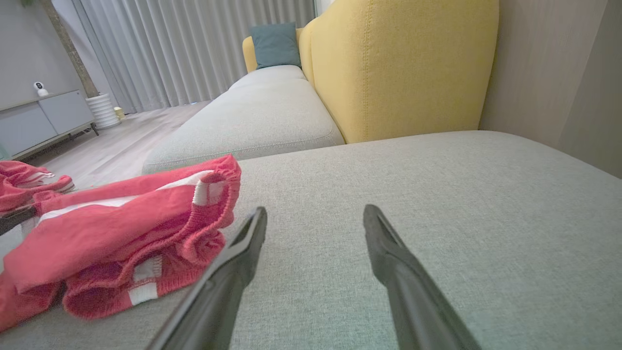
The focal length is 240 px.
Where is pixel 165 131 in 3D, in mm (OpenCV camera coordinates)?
(-1376, -590, 2236)

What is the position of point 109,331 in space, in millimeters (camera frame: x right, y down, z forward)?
(-155, 105, 176)

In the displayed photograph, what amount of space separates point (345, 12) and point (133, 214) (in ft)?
1.977

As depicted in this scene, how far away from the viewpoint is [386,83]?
499 mm

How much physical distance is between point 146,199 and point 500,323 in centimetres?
27.5

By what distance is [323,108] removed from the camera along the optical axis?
2.754ft

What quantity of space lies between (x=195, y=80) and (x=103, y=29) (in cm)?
124.2

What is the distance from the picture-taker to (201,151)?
611 mm

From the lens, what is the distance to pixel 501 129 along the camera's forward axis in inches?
20.62

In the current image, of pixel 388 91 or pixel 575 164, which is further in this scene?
pixel 388 91

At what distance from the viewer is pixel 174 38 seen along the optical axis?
308.2 cm

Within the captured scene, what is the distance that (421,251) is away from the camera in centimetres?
20.2

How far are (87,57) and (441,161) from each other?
431.3 cm

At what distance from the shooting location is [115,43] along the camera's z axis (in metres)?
3.031

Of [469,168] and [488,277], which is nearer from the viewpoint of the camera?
[488,277]

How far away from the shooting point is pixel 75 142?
8.150 feet

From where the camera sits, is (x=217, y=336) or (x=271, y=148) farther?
(x=271, y=148)

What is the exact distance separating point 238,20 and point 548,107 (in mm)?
3659

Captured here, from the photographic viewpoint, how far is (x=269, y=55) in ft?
7.959

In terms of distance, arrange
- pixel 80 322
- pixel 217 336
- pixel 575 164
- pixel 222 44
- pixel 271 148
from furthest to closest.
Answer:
pixel 222 44
pixel 271 148
pixel 575 164
pixel 80 322
pixel 217 336

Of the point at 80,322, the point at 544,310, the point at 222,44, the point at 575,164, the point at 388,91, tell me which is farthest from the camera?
the point at 222,44

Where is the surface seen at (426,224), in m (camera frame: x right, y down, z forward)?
(0.110, 0.028, 0.226)

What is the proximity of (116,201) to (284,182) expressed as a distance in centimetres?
17.8
